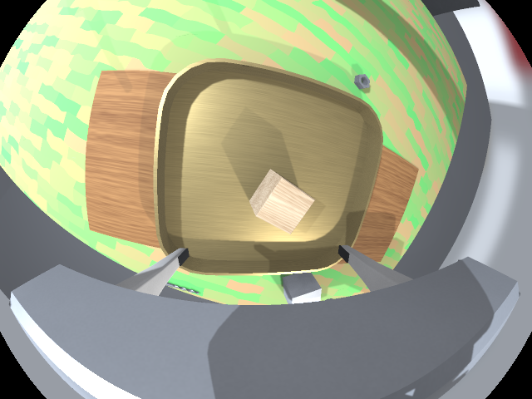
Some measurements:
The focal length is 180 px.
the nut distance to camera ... 19 centimeters
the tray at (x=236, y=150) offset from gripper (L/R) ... left 3 centimeters
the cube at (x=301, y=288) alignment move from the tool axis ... right 5 centimeters; down 11 centimeters
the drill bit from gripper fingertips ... 19 centimeters
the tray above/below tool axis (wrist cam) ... up 8 centimeters
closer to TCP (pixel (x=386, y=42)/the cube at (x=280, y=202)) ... the cube at (x=280, y=202)
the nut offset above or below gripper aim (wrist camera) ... up 19 centimeters
